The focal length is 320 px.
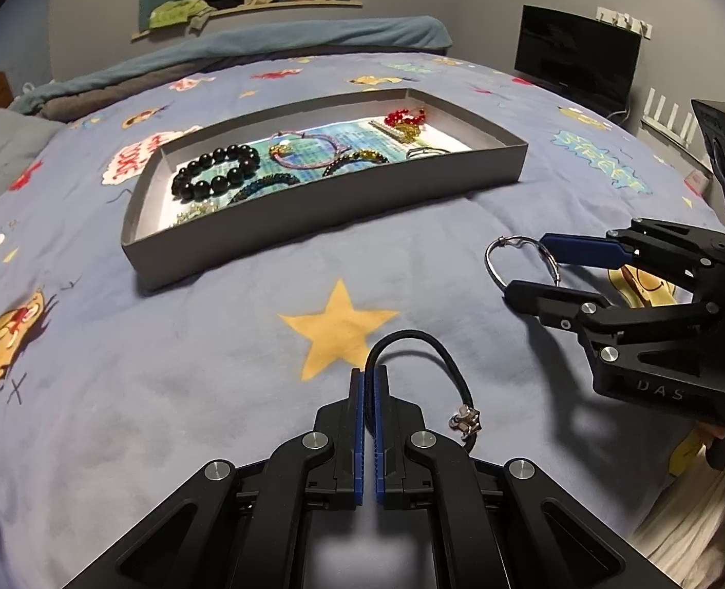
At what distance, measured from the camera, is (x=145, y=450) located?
9.5 cm

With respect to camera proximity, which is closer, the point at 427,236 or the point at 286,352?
the point at 286,352

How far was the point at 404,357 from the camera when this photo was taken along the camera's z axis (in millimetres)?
136

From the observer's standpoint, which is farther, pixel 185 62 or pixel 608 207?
pixel 185 62

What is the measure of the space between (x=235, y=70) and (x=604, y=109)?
5.003 feet

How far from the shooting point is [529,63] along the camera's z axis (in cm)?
120.1

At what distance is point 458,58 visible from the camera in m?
1.77

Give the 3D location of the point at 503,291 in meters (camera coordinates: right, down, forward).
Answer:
(0.075, -0.002, 0.156)

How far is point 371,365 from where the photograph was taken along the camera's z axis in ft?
0.42

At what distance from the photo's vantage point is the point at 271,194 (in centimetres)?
15.5

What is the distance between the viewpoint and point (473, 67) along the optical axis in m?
0.80

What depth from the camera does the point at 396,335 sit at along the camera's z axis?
139 millimetres

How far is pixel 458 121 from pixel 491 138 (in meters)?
0.05

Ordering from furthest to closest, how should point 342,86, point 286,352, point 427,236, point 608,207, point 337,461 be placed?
point 342,86 → point 608,207 → point 427,236 → point 286,352 → point 337,461

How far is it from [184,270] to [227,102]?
458 mm

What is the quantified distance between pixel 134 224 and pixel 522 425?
24.8cm

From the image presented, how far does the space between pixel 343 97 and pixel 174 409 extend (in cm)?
33.3

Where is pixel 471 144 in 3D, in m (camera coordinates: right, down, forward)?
(0.104, -0.146, 0.269)

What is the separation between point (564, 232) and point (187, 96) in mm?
758

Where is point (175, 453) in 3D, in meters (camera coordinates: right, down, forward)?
(-0.075, 0.062, 0.098)

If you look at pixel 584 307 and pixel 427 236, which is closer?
pixel 584 307

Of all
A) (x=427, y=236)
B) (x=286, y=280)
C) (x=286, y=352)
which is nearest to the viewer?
(x=286, y=352)

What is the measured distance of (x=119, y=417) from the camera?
0.10 metres
